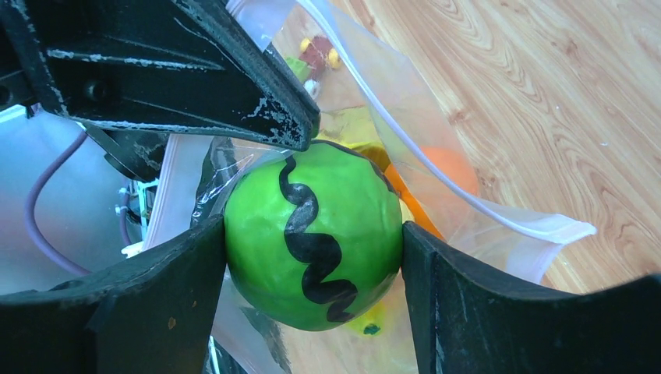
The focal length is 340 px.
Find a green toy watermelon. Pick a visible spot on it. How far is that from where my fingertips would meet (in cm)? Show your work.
Where the fingertips would meet: at (313, 225), depth ≈ 14.9 cm
Green toy watermelon: at (312, 213), depth ≈ 11.4 cm
Forward = object depth − fingertip depth = 11.4 − 14.9 = -3.5 cm
Right of the fingertips ≈ 0.1 cm
Down from the fingertips ≈ -0.8 cm
Distance = √(forward² + right² + down²) = √((-3.5)² + 0.1² + (-0.8)²) = 3.6 cm
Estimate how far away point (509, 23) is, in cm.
46.3
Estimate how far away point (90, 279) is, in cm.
8.1
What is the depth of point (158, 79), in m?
0.107
